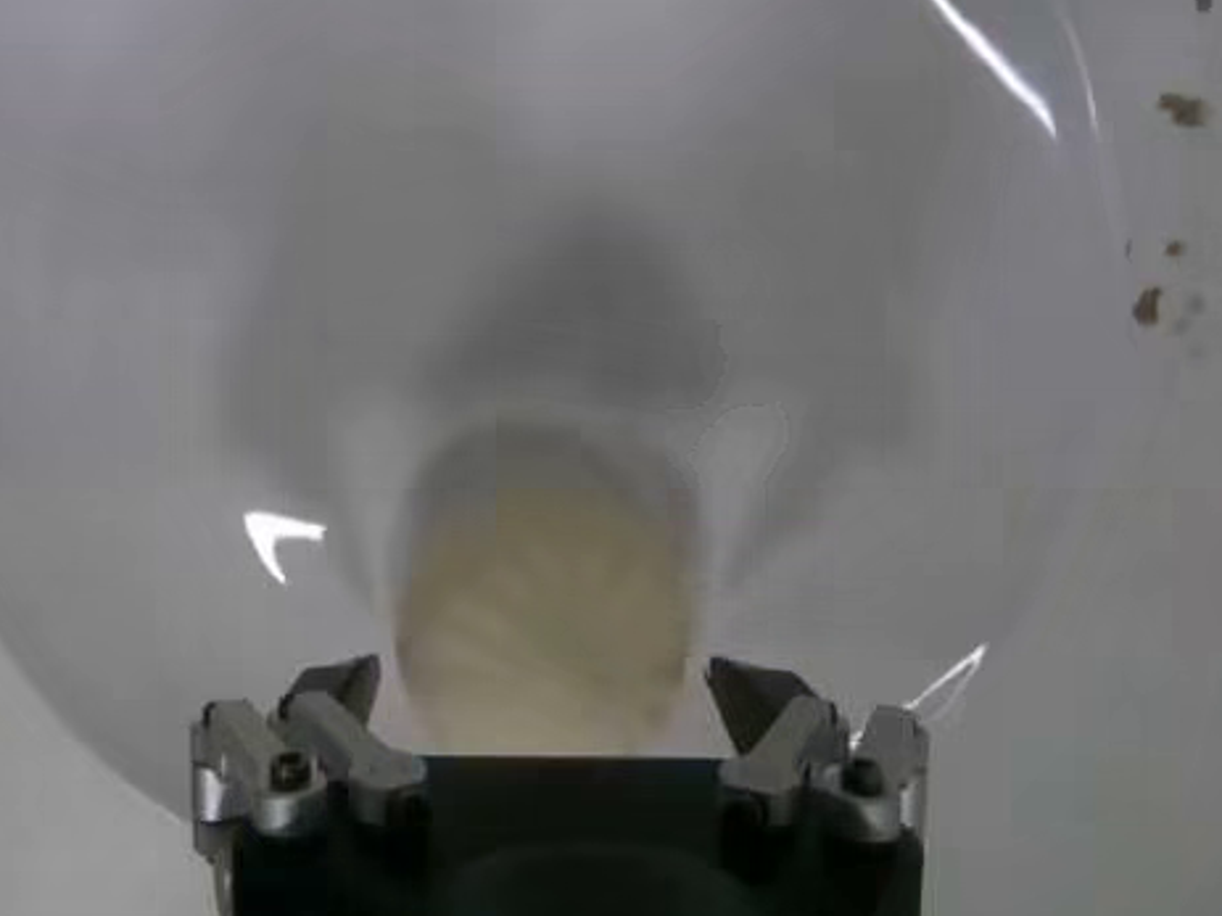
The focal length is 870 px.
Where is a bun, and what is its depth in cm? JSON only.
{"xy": [539, 616], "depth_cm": 25.3}
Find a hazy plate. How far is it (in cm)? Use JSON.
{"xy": [130, 378], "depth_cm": 23.4}
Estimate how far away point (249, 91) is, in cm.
22.4
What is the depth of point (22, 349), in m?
0.23
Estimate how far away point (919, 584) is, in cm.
26.1
